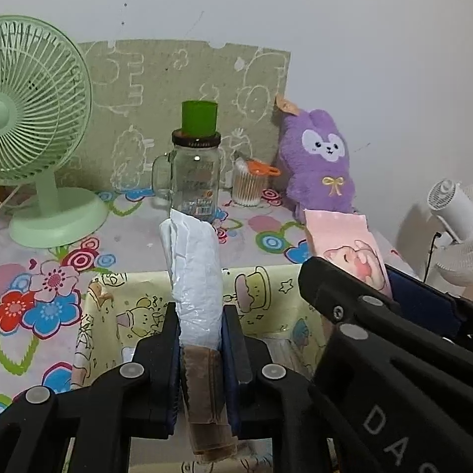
The breadth of the green lid at (198, 115) is about 2in.
From the green lid at (198, 115) to the purple plush rabbit at (314, 153) it is 8in.
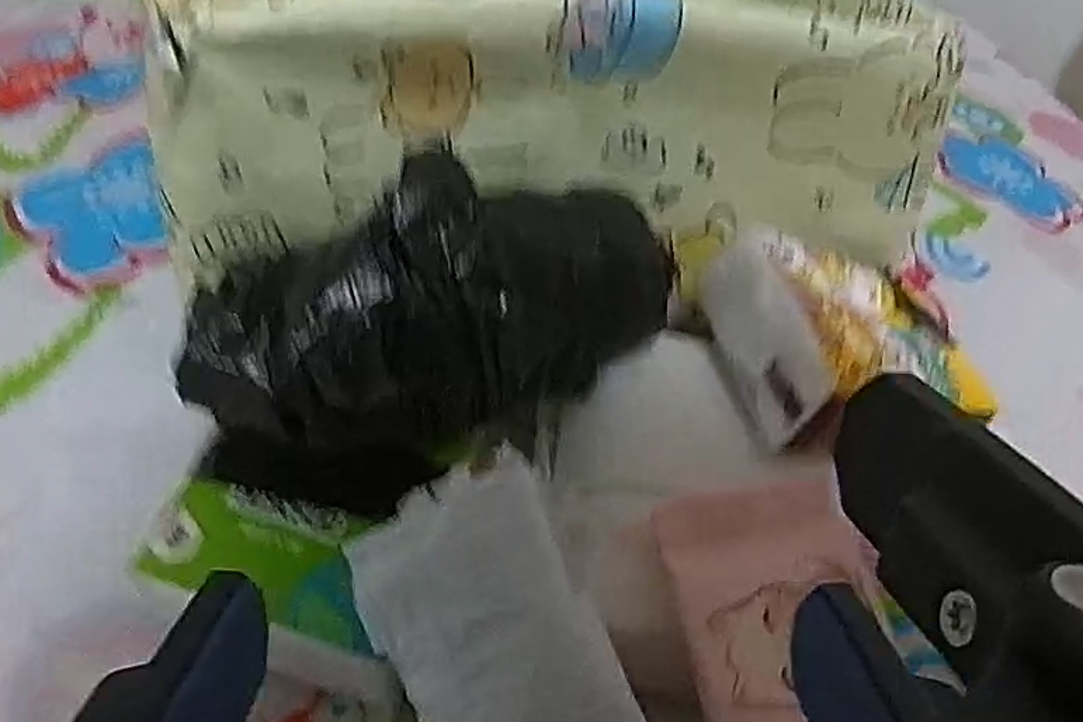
The breadth of the black plastic bag at (462, 309) is about 2in.
From the cartoon-print fabric bin at (673, 44) to the black plastic bag at (462, 309) it is 3in.
